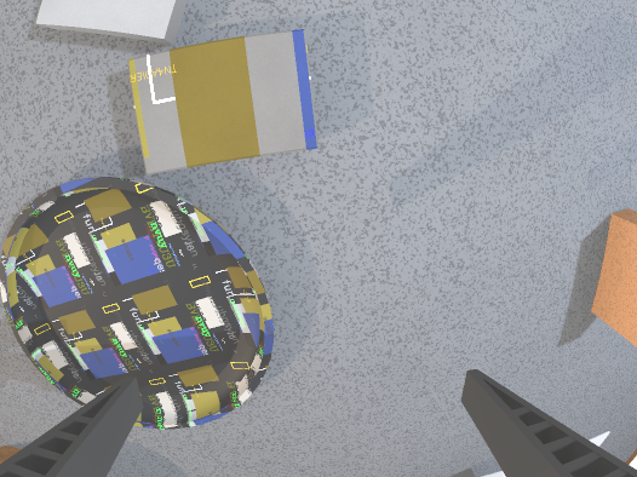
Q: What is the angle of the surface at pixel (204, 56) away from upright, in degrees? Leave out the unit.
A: 90
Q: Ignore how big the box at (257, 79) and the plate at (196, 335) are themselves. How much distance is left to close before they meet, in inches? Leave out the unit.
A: 0.2
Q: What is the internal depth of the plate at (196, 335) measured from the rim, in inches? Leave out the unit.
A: 0.5
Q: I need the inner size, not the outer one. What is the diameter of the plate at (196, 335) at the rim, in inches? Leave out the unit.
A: 5.5
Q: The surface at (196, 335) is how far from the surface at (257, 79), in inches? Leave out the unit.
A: 5.0
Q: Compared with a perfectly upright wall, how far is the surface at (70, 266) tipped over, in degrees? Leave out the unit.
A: 90
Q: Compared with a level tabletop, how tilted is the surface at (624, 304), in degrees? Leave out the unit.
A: 90
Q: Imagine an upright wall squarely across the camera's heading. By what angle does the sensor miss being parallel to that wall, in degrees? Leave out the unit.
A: 67
